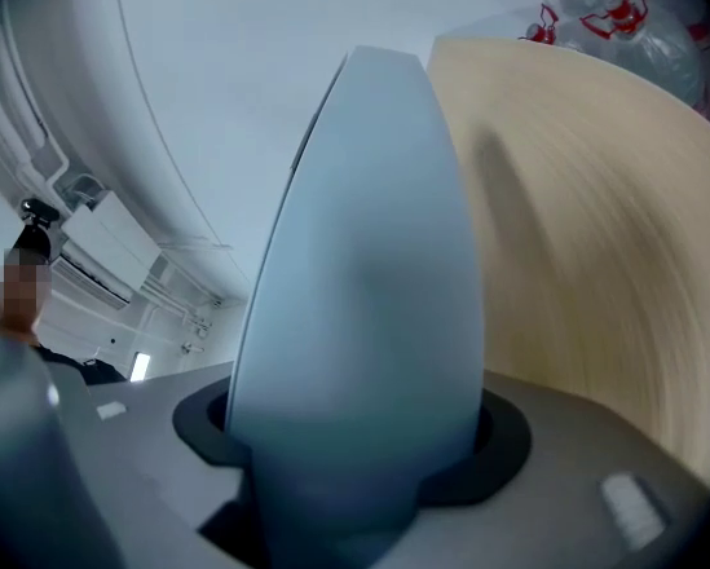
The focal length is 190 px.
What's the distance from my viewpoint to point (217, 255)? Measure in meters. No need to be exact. Around 1.93 m
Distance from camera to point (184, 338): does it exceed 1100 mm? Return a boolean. True
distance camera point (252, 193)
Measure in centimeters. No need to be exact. Around 115 cm
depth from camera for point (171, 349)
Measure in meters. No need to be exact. Around 2.21 m
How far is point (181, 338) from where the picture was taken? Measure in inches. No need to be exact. Around 94 in
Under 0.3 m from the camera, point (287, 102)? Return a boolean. False
